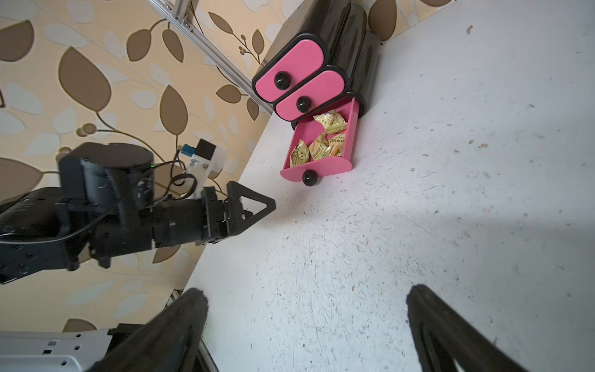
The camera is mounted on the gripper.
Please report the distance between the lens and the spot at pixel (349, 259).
~28.7 cm
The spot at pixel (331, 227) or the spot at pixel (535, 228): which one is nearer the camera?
The spot at pixel (535, 228)
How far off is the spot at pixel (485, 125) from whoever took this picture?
~24.7 cm
